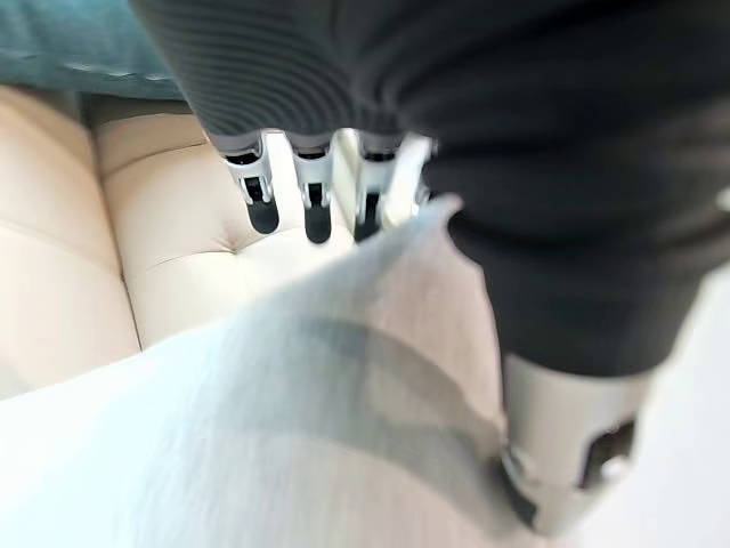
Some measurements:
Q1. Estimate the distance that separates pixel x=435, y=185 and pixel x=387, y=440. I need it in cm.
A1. 6.8 centimeters.

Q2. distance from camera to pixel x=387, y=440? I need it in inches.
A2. 3.8 inches.

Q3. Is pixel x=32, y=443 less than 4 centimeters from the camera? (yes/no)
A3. No.

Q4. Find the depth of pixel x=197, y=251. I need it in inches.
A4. 21.0 inches.

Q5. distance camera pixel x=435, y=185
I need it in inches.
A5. 2.6 inches.

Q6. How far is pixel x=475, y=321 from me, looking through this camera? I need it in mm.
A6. 111 millimeters.

